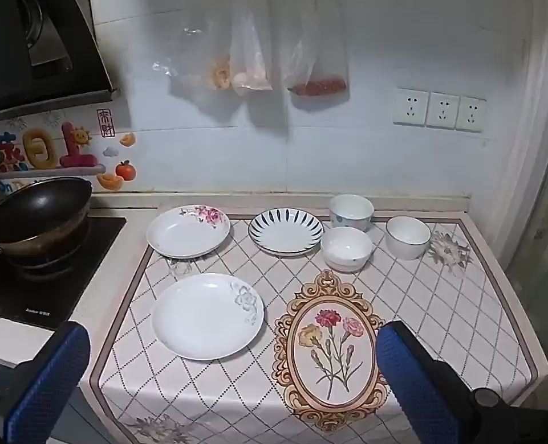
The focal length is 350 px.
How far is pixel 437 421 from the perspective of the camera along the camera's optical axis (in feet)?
0.26

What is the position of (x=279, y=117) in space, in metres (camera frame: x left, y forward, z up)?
(-0.015, 0.803, 0.243)

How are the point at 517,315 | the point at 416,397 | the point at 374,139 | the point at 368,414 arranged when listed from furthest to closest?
the point at 374,139 → the point at 517,315 → the point at 368,414 → the point at 416,397

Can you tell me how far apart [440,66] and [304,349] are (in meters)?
0.68

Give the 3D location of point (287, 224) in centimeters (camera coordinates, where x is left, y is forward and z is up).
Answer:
(-3.4, 87.8, -0.6)

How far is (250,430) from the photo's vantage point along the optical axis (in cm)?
53.3

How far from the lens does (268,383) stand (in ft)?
1.72

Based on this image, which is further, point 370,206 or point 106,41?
point 370,206

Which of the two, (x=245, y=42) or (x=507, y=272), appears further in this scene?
(x=507, y=272)

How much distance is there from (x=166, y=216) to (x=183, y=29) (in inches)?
18.27

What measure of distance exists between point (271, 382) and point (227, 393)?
0.07 metres

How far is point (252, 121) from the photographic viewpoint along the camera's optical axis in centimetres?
80.9

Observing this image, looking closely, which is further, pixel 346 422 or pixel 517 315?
pixel 517 315

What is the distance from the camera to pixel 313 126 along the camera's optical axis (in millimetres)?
814

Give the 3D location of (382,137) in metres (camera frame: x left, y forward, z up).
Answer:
(-0.272, 0.827, 0.205)

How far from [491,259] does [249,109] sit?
697mm

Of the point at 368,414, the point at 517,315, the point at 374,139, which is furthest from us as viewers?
the point at 374,139

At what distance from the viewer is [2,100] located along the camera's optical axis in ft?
2.16

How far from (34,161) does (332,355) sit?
0.94 meters

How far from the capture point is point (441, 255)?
78.4cm

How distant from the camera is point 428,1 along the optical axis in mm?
616

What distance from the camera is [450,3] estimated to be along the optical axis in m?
0.61

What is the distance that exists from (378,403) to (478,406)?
499 mm
